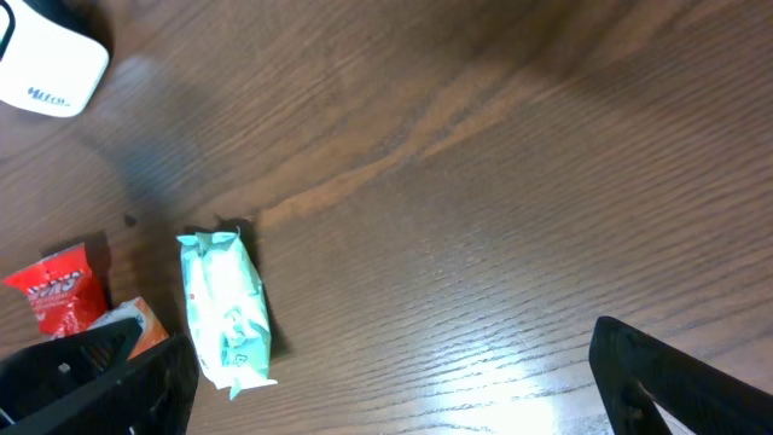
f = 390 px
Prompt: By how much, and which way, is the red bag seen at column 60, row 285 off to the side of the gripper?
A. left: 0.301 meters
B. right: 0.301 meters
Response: A

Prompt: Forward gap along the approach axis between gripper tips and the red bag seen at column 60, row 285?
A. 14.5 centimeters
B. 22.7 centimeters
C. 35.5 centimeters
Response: B

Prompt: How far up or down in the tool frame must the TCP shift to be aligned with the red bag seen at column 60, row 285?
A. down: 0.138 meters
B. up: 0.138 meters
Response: A

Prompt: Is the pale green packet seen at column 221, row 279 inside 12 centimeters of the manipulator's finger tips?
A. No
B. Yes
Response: A

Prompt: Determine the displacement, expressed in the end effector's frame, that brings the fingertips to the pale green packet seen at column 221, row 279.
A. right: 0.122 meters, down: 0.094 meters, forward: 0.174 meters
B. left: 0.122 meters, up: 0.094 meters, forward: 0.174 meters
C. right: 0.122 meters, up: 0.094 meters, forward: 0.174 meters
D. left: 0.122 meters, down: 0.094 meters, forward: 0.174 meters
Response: D

